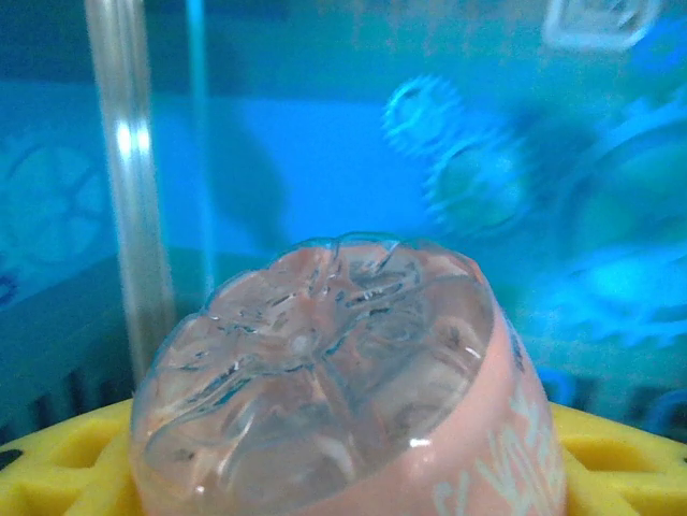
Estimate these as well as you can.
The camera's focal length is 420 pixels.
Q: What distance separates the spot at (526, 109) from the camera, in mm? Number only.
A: 427
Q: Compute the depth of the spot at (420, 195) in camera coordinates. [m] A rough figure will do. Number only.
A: 0.47
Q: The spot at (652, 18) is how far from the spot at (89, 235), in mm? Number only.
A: 604
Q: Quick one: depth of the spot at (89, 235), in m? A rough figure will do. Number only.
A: 0.46
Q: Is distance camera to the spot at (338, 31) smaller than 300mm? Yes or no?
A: no
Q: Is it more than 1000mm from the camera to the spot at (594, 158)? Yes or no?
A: no
